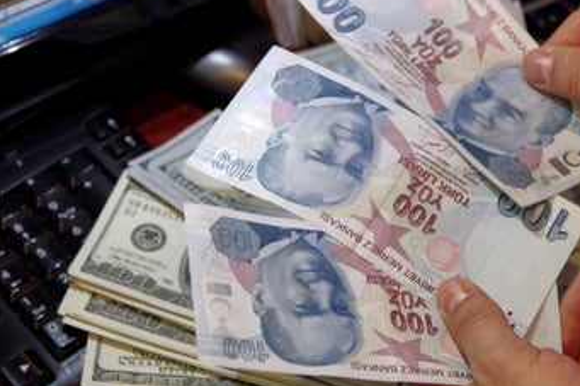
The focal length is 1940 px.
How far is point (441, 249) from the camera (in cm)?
73.8
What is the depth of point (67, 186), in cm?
76.0
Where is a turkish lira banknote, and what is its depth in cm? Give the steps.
Pixel: (385, 184)
Edge pixels: (228, 106), (558, 272)
Size in pixels = √((558 − 228)² + (272 − 106)²) = 369 px
Physical size ≈ 14.2 cm
Depth = focal length × physical size / size in pixels = 1940 × 14.2 / 369 = 74.7 cm
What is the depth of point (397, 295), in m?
0.724
